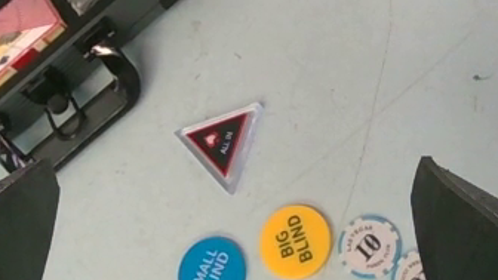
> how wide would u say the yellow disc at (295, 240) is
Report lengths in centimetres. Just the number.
4.8
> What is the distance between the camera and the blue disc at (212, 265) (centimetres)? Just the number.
44.5
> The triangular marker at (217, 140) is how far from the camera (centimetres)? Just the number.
49.0
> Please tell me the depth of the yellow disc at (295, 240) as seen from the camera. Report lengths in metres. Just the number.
0.428
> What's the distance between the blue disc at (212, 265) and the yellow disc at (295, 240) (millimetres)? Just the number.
62
